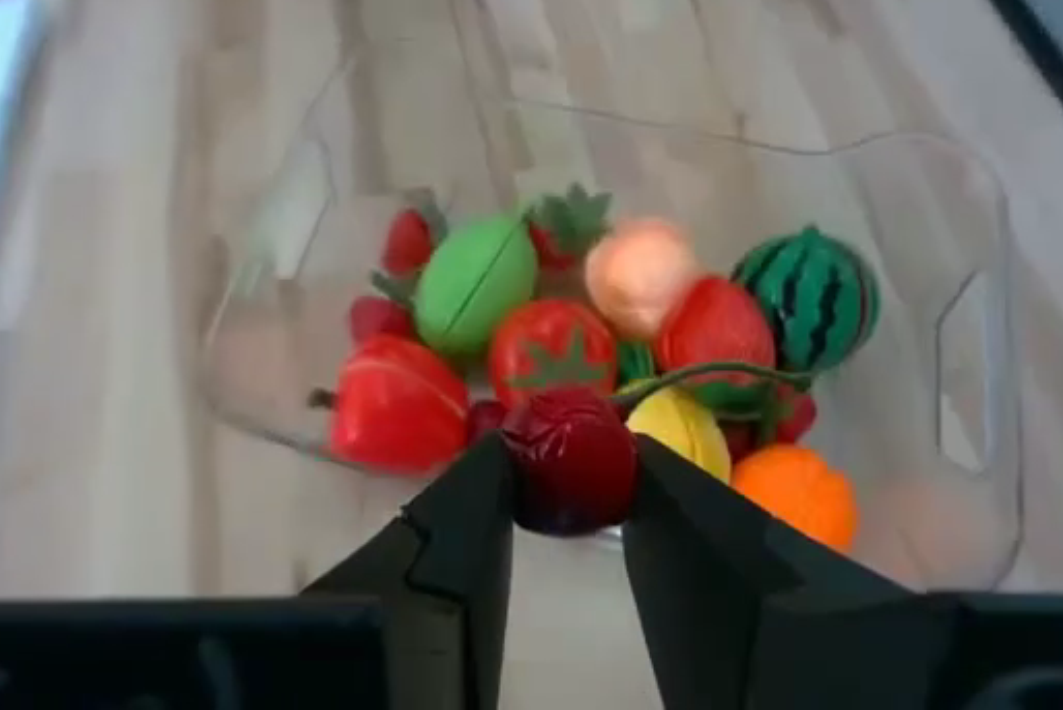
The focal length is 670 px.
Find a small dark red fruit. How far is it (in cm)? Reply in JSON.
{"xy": [567, 437], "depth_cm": 9.6}
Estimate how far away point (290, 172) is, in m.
0.375
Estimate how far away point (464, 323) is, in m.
0.288
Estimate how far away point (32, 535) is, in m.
0.295
